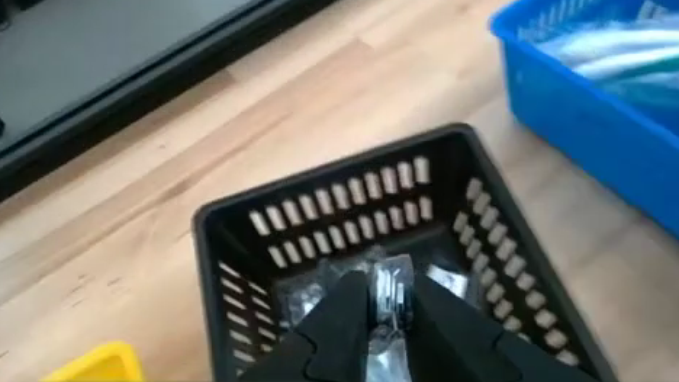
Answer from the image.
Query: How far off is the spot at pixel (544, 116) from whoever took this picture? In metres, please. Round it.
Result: It's about 0.22m away.
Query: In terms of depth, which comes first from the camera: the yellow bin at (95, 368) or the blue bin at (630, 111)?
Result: It looks like the yellow bin is nearer.
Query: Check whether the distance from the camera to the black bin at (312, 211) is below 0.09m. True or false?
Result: False
